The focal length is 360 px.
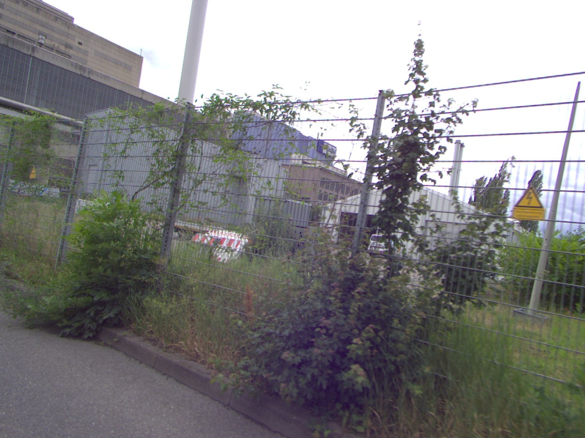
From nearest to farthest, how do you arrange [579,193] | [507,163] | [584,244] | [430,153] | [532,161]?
[579,193], [532,161], [507,163], [430,153], [584,244]

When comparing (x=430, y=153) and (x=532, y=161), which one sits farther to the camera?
(x=430, y=153)

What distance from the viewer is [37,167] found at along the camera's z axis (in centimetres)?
681

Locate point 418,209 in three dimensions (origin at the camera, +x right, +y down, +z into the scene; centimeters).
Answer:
(109, -8, 306)

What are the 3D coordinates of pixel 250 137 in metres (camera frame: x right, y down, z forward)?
(-0.46, -0.87, 4.05)

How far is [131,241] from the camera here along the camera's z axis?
14.1 ft

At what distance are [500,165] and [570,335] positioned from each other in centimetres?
541

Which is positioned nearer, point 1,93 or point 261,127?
point 261,127

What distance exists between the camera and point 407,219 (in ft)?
9.66

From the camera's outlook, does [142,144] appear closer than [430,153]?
No

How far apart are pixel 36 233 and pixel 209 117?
4.70 m

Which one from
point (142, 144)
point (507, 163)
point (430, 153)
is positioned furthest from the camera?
point (142, 144)

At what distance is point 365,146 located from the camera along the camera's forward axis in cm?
324

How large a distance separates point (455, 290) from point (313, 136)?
1.95 meters

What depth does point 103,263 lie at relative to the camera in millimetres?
4592

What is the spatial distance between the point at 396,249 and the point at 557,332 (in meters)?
5.09

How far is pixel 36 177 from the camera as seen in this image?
22.1ft

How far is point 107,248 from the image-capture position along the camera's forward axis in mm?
3994

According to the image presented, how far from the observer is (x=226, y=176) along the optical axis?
415cm

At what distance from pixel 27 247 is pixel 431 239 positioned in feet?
21.7

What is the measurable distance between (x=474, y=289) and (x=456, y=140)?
1130 millimetres

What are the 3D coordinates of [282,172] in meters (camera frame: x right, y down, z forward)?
(-0.10, -0.47, 3.77)

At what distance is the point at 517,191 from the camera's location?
2563 mm
